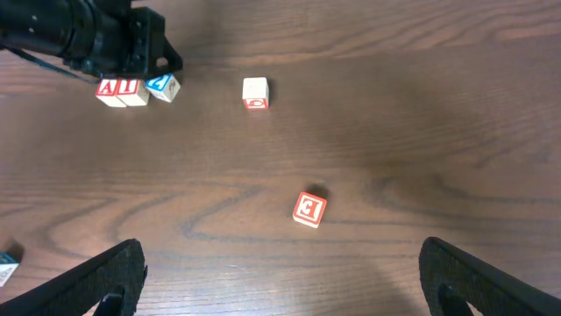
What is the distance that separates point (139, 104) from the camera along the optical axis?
40.9 cm

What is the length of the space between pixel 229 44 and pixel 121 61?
187 mm

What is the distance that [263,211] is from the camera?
1.134 ft

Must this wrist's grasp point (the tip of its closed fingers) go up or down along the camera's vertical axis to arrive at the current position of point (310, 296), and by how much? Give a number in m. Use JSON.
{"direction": "down", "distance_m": 0.118}

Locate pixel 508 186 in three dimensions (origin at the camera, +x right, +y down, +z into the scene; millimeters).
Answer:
(268, 35, 327)

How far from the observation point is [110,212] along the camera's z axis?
1.196 feet

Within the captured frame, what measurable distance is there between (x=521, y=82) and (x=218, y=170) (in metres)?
0.410

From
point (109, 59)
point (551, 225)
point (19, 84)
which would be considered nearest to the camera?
point (109, 59)

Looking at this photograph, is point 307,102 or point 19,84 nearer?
point 307,102

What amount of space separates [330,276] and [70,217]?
0.338 m

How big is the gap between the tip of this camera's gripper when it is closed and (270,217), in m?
0.251

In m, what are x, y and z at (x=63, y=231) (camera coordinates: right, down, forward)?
(-0.276, 0.096, 0.363)

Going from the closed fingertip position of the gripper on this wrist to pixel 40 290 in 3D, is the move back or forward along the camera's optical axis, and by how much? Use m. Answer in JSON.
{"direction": "back", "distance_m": 0.031}

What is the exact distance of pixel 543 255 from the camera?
30.1 cm

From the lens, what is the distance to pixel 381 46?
0.408 metres

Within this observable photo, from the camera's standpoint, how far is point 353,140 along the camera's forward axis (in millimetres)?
365

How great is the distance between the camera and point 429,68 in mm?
388

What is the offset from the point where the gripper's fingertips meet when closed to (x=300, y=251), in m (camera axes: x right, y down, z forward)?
(0.026, 0.074, 0.232)

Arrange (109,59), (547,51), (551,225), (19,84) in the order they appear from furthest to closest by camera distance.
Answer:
(19,84), (547,51), (551,225), (109,59)

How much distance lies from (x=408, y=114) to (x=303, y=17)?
0.218m

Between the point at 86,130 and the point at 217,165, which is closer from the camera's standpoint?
the point at 217,165

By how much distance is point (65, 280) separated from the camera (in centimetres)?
6.8

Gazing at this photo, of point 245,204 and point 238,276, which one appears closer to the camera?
point 238,276

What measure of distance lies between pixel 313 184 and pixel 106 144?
29.3cm

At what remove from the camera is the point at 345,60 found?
0.406m

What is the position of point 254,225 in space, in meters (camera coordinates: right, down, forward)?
(-0.028, 0.082, 0.342)

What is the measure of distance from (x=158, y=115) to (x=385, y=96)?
1.037 feet
